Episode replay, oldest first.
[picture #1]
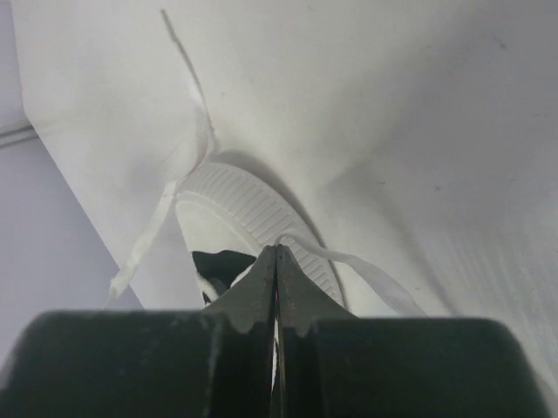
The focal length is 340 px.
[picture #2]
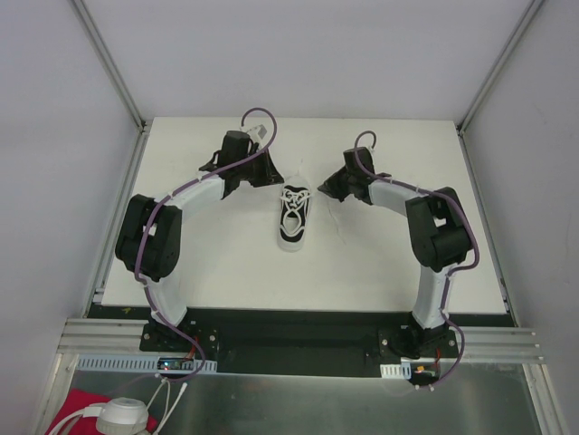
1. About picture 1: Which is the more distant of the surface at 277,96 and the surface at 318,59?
The surface at 277,96
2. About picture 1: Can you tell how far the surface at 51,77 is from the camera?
Roughly 41.0 cm
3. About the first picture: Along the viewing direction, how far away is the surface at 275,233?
Roughly 18.4 cm
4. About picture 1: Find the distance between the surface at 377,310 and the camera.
Roughly 18.7 cm
